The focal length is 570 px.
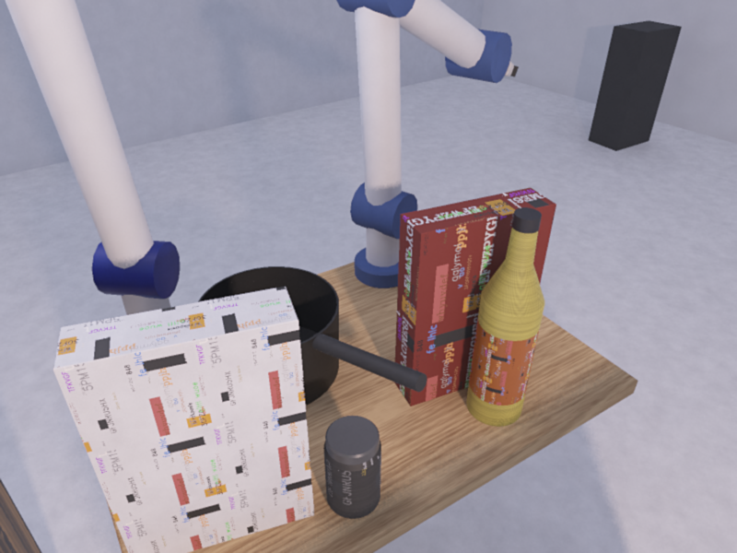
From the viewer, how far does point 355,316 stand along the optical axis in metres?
0.967

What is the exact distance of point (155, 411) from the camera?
1.649 ft

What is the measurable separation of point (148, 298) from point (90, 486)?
3.143ft

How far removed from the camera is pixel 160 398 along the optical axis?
49.7 centimetres

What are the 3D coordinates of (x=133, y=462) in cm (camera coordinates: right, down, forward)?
(-21.6, 17.0, 52.6)

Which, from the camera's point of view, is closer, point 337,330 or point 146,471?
point 146,471

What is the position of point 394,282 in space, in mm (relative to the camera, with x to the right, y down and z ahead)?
(47, 11, 1028)

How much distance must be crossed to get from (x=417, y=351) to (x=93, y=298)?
1.823 meters

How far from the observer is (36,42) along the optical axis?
1.886 feet

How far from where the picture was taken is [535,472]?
1.536 meters

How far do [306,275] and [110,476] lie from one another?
42.1 cm

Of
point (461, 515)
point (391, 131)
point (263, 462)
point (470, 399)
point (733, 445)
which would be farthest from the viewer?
point (733, 445)

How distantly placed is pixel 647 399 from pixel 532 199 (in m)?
1.316

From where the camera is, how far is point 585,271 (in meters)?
2.352

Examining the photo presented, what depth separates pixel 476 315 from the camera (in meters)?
0.754

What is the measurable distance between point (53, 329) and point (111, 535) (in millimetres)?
927

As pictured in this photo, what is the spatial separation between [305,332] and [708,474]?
126.0cm

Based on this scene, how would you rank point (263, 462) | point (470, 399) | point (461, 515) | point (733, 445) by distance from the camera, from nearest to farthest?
point (263, 462), point (470, 399), point (461, 515), point (733, 445)

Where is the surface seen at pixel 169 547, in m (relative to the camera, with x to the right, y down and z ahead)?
(-0.210, 0.286, 0.606)

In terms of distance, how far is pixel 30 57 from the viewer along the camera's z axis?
1.940ft

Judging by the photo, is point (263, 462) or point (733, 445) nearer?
point (263, 462)

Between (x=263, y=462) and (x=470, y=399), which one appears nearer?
(x=263, y=462)

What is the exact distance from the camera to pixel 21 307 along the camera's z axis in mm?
2137
